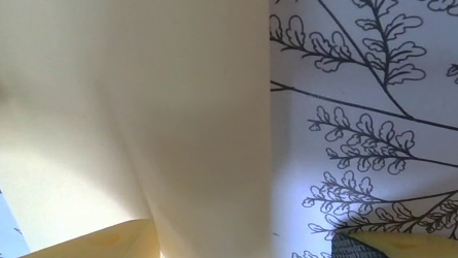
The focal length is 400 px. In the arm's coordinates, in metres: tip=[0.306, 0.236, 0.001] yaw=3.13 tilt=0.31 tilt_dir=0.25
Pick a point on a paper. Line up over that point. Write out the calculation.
Paper: at (100, 21)
Spot straight below the gripper: (261, 235)
Gap right in the image ≈ -0.032 m
Gap up in the image ≈ 0.051 m
Image right, in the arm's axes = (cos(yaw), sin(yaw)) = (cos(3.13), sin(3.13)) = (-1.000, 0.012)
Image up, in the arm's axes = (-sin(yaw), cos(yaw)) = (-0.012, -1.000)
Move = gap right × image right + gap up × image up = -0.032 × (-1.000, 0.012) + 0.051 × (-0.012, -1.000) = (0.031, -0.051) m
Goal = tip + move = (0.306, 0.236) + (0.031, -0.051) = (0.337, 0.185) m
Distance to move = √(0.031² + (-0.051)²) = 0.060 m
Lined up to begin with (within 0.02 m)? 0.060 ≥ 0.02, so no
